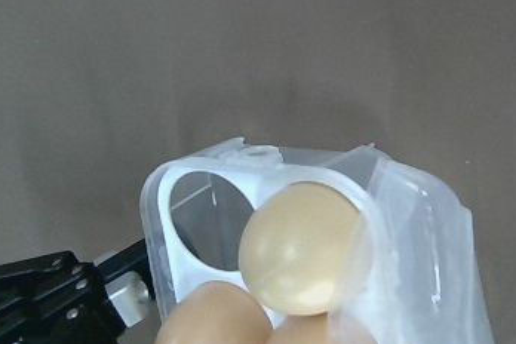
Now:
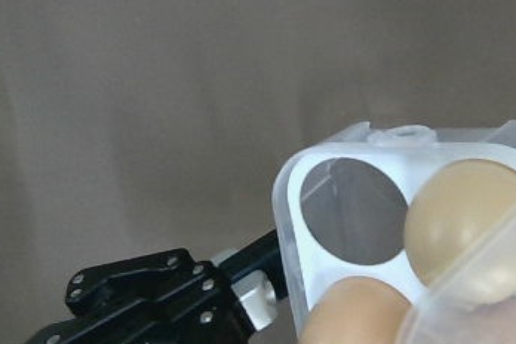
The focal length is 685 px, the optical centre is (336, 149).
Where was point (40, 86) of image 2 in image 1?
out of view
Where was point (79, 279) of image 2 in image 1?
out of view
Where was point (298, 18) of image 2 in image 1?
[176, 42]
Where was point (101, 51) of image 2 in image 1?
[7, 67]
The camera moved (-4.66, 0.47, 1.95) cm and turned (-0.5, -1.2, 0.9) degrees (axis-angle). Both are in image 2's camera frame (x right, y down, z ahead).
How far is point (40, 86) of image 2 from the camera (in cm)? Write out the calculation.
Same point in image 1: out of view, so can't triangulate
Depth ~ 35.8 cm
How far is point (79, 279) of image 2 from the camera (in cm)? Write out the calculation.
Same point in image 1: out of view, so can't triangulate
Depth ~ 30.4 cm
